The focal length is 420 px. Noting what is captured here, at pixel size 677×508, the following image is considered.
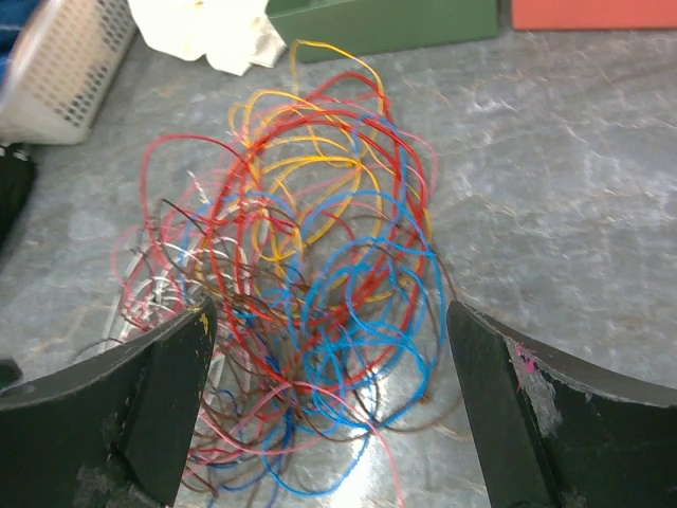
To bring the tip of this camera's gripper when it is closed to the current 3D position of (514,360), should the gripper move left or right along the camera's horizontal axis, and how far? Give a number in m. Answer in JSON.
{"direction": "right", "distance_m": 0.043}

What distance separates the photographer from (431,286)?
286 millimetres

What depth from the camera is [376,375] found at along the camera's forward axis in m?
0.277

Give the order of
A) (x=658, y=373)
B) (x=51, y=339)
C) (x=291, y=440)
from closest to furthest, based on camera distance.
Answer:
(x=658, y=373) → (x=291, y=440) → (x=51, y=339)

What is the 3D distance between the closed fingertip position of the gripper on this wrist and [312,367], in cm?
15.5

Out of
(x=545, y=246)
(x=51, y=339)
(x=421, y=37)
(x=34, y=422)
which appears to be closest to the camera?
(x=34, y=422)

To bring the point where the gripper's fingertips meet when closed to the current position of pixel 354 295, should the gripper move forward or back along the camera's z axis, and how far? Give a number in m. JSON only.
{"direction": "forward", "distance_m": 0.148}

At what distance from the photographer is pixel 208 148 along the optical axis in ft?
1.395

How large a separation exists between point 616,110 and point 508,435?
269mm

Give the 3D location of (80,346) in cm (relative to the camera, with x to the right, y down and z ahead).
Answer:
(-25.2, 9.0, 40.3)

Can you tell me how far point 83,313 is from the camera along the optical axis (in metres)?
0.418

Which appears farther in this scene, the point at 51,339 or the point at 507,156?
the point at 51,339

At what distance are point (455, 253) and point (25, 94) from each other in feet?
1.542

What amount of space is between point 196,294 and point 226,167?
0.129 m

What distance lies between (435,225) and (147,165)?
13.06 inches

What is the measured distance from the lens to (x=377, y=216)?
0.321 meters

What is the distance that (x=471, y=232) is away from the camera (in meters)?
0.287

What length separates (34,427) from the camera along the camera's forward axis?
6.0cm

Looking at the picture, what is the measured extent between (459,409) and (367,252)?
4.90 inches

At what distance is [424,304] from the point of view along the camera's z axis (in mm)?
283

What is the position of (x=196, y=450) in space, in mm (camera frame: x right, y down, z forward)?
(-106, 148, 310)

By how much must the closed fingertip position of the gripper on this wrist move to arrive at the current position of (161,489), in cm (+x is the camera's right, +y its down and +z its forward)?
(-4.2, 3.8, -4.6)

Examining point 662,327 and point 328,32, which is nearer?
point 662,327

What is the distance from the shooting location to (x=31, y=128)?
1.550 feet

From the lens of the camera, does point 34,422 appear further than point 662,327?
No

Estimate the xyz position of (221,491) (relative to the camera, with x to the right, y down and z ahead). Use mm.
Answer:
(-83, 170, 295)

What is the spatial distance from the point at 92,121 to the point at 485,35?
48.0 cm
